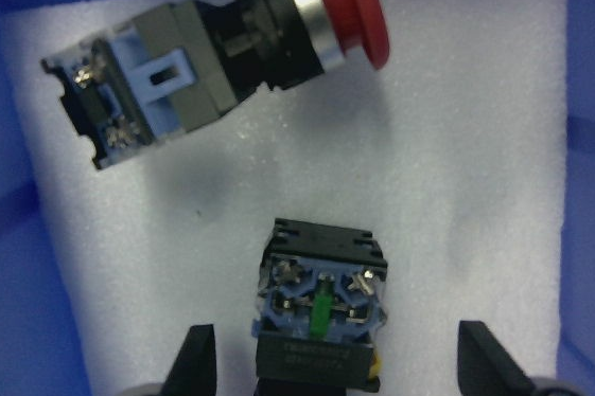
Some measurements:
What's the fingertip-to-target distance if the target is the white foam sheet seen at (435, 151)? Tell me briefly.
Around 2.8 inches to the white foam sheet.
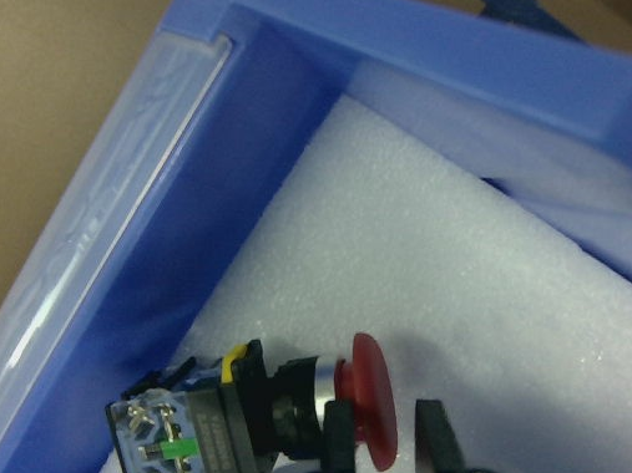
What's the fingertip-to-target distance if the target is the white foam sheet seen at (571, 379)? Tell me briefly.
Around 2.6 inches to the white foam sheet seen at (571, 379).
